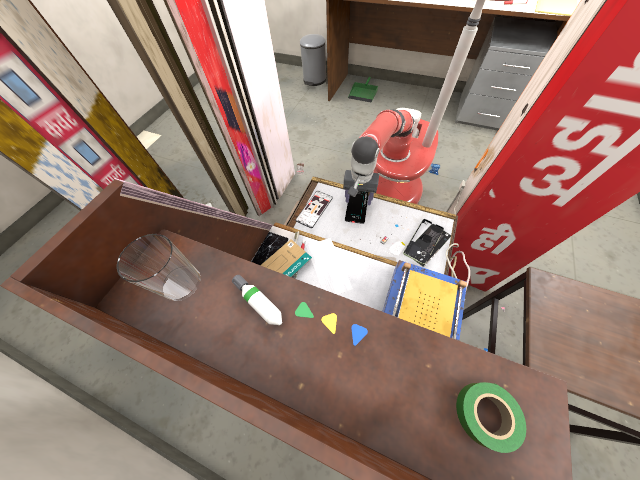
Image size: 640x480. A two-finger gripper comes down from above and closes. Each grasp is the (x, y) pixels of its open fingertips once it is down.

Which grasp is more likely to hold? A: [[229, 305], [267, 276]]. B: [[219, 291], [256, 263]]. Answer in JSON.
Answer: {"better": "A", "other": "off_balance"}

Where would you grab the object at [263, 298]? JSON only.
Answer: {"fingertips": [[246, 313], [269, 289]]}

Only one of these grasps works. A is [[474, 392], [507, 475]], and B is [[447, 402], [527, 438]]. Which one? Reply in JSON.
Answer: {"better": "B", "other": "finger_hits_object"}

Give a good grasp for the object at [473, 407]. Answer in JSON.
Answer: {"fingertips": [[480, 372], [494, 462]]}

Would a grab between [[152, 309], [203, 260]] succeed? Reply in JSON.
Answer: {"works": false, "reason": "slips"}

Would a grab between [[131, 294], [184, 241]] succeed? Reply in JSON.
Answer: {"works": true}

